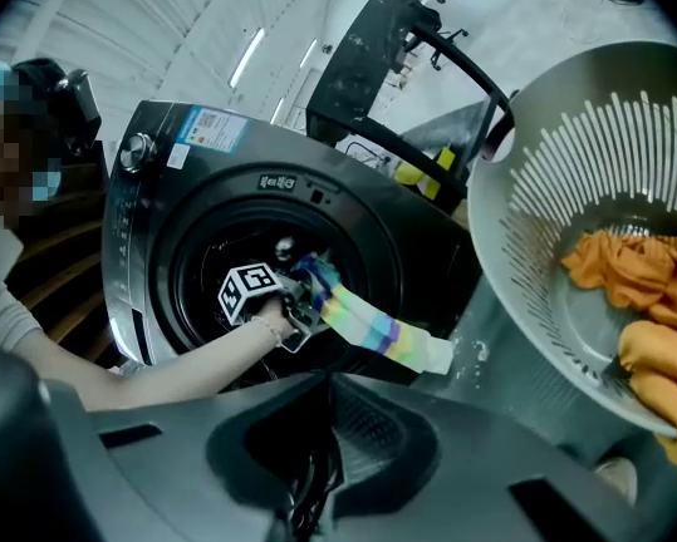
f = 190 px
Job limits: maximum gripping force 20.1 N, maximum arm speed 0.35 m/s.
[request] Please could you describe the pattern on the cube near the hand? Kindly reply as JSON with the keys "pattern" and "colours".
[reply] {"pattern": "square fiducial-style marker", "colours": ["black", "white"]}
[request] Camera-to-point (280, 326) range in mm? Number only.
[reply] 289
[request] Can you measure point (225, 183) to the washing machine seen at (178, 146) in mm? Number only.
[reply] 104
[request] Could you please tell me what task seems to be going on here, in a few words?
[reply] Handling laundry at a washing machine.
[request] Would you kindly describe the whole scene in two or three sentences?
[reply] A hand with a gripper-like device bearing a black-and-white marker cube holds a colourful cloth item at the open drum of a dark front-loading washing machine. To the right is a light grey slotted laundry basket with orange fabric inside. Part of the black gripper or camera mount fills the bottom of the view, and a bright indoor space is visible behind.
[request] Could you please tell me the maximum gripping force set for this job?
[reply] The maximum gripping force is 20.1 N.
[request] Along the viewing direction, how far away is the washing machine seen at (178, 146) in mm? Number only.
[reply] 211
